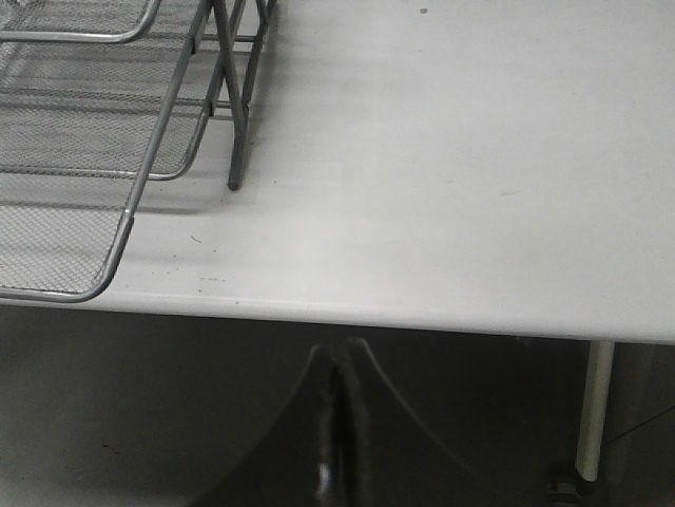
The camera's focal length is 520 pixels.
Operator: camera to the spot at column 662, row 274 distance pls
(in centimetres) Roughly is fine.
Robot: ~41 centimetres.
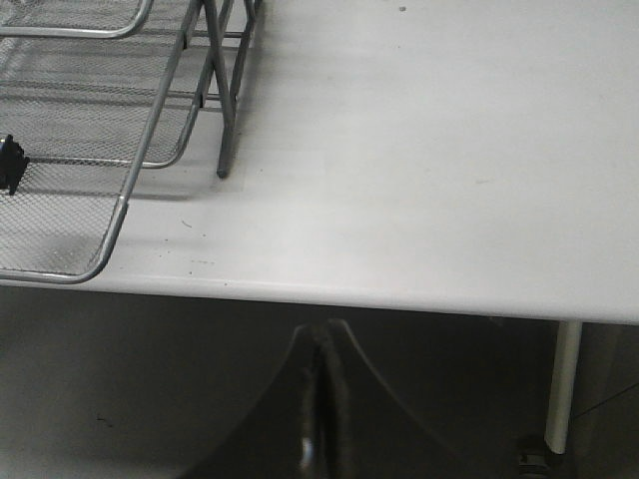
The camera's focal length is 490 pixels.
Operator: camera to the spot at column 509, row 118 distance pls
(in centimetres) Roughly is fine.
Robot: ~50 centimetres.
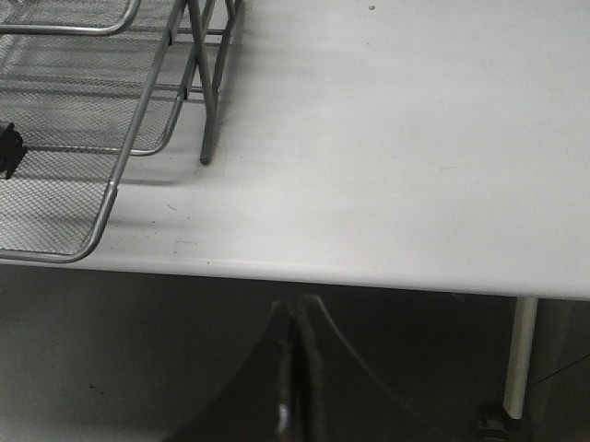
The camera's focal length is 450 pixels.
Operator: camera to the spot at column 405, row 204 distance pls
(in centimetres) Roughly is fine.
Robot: ~43 centimetres.
